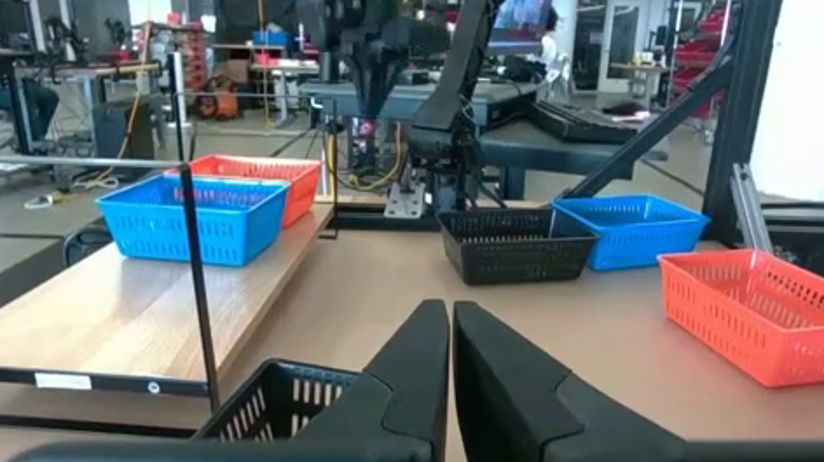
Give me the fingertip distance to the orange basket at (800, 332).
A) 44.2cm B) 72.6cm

A

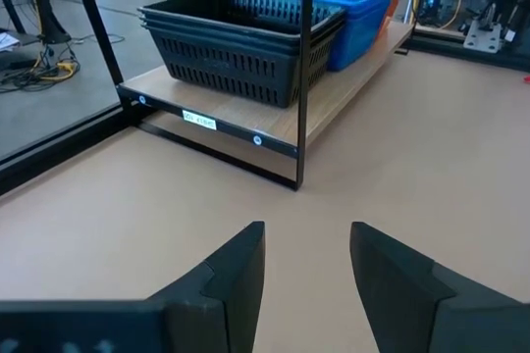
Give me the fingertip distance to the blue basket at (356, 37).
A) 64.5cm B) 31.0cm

B

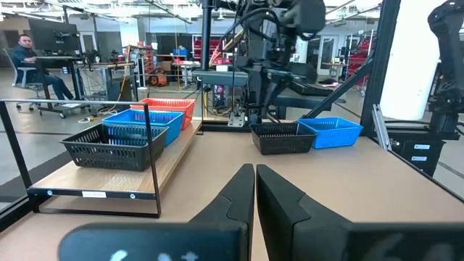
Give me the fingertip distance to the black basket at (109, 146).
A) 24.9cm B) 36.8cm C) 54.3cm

B

